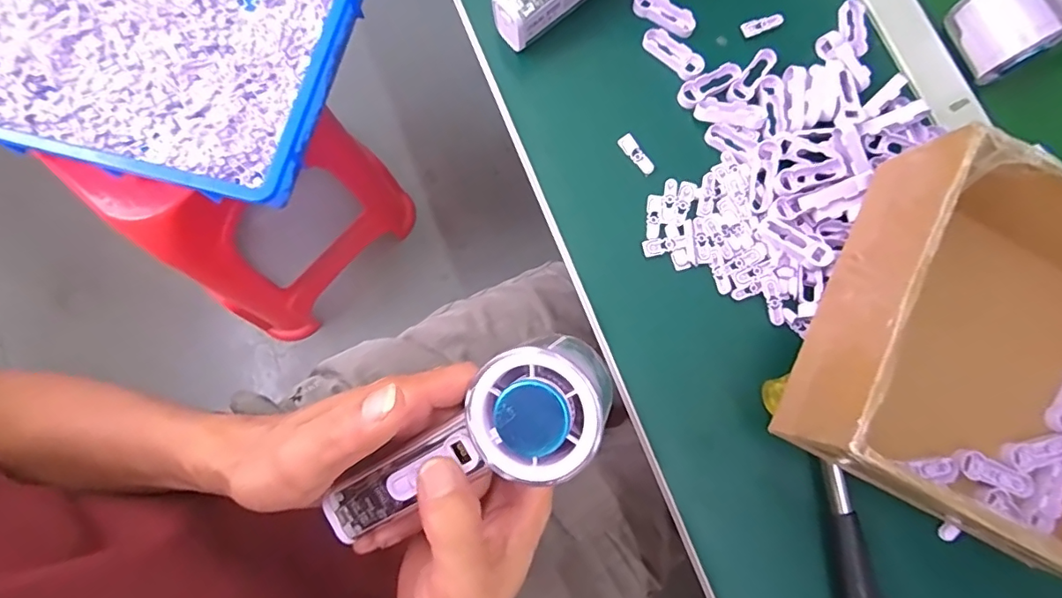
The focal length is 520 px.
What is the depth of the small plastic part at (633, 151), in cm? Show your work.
Endpoints: (622, 136), (650, 174)
True span ≈ 3.5 cm
Span in pixels = √((650 - 622)² + (174 - 136)²) = 47 px
Distance from the camera = focal length × true span / span in pixels = 520 × 3.5 / 47 = 38.7 cm
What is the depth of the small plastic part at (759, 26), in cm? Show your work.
Endpoints: (741, 32), (783, 17)
True span ≈ 3.5 cm
Span in pixels = √((783 - 741)² + (32 - 17)²) = 45 px
Distance from the camera = focal length × true span / span in pixels = 520 × 3.5 / 45 = 40.4 cm
